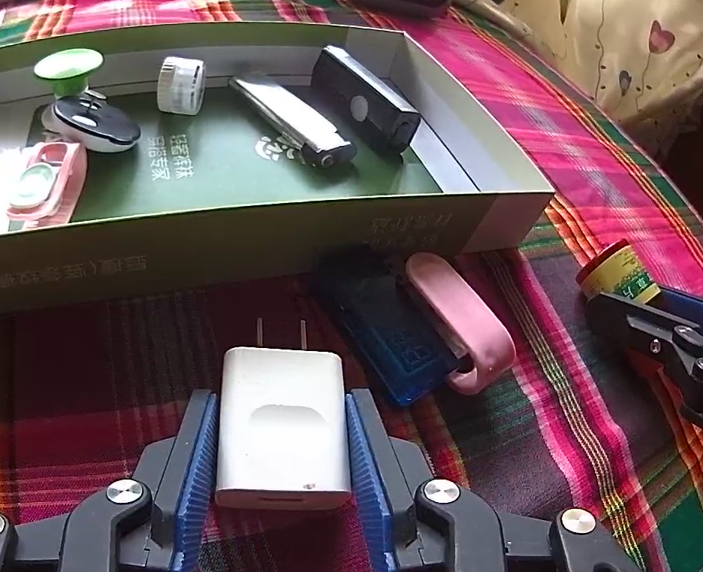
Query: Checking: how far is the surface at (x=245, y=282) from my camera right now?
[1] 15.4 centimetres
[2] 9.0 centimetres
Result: 1
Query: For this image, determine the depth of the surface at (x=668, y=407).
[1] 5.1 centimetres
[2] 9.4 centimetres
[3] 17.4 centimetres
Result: 3
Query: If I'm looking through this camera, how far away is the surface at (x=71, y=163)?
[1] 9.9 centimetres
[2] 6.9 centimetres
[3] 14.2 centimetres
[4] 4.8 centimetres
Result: 3
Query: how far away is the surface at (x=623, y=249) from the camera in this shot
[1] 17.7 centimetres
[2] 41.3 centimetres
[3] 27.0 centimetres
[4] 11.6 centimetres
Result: 1
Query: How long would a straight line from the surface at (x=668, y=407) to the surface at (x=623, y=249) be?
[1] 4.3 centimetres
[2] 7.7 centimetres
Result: 2
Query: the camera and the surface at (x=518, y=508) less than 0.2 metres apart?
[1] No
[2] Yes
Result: 2
